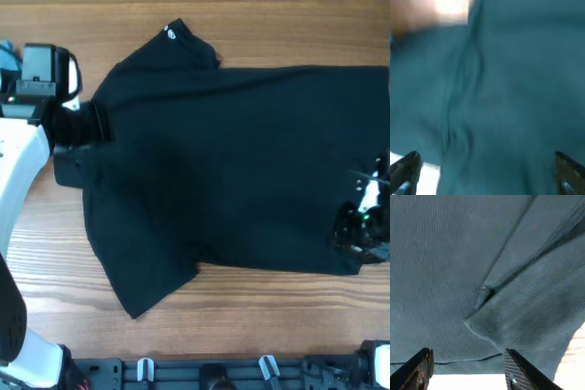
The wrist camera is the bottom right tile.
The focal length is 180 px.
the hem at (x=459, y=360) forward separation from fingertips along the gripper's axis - 4.0 cm
